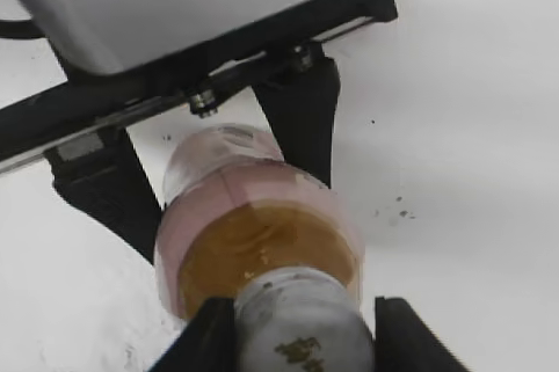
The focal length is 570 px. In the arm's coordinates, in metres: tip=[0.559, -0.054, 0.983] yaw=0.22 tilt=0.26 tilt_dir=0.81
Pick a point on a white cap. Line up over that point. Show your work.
White cap: pixel (306, 350)
Spot straight below the gripper: (307, 342)
Offset right in the picture: about -0.002 m
Offset up in the picture: about 0.003 m
Picture right, in the arm's axes = (cos(yaw), sin(yaw)) = (cos(0.22), sin(0.22)) = (0.976, 0.218)
Picture up, in the arm's axes = (-sin(yaw), cos(yaw)) = (-0.218, 0.976)
Move = offset right * picture right + offset up * picture up = -0.002 * (0.976, 0.218) + 0.003 * (-0.218, 0.976) = (-0.003, 0.002) m
Goal = tip + move = (0.559, -0.054) + (-0.003, 0.002) = (0.556, -0.052) m
Distance to move = sqrt((-0.003)^2 + 0.002^2) = 0.004 m
Already lined up (within 0.02 m)? 0.004 < 0.02, so yes
